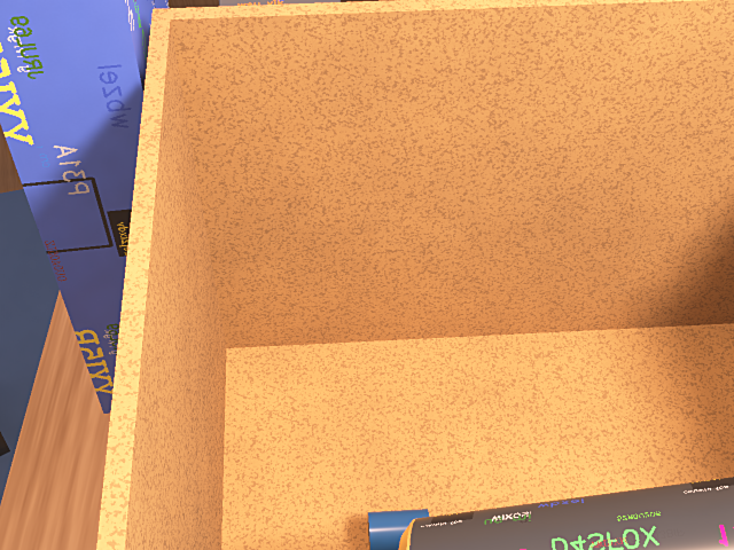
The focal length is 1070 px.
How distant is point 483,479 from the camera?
525mm

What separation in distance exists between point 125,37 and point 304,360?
0.24 meters

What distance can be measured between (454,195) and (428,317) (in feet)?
0.31

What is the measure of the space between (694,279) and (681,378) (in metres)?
0.05

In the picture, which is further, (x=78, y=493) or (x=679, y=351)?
(x=679, y=351)

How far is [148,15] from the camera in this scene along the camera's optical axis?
451mm

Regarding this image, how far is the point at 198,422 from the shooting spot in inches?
17.23

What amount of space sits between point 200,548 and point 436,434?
15.9 centimetres

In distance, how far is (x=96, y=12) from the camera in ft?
1.19

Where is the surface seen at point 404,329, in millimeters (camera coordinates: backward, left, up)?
(-571, -20, -29)

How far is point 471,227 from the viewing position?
510mm

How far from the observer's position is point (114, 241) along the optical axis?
0.45 metres

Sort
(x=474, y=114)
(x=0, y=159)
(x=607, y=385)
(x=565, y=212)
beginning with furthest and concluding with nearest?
(x=0, y=159) → (x=607, y=385) → (x=565, y=212) → (x=474, y=114)

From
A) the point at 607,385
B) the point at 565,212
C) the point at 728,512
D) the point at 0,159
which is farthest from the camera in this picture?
the point at 0,159

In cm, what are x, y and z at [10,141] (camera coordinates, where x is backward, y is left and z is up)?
(-40.1, 13.4, 5.0)

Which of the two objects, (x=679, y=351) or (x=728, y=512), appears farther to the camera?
(x=679, y=351)

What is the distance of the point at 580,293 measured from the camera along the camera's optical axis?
0.56 metres

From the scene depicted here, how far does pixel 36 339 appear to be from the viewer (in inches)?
22.92

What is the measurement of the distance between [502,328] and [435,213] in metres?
0.10

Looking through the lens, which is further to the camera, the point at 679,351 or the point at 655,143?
the point at 679,351

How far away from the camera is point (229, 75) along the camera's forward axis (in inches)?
16.89

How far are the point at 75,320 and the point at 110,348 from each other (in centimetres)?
2.8

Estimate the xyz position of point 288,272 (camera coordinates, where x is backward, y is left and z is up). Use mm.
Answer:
(-528, 39, 1)
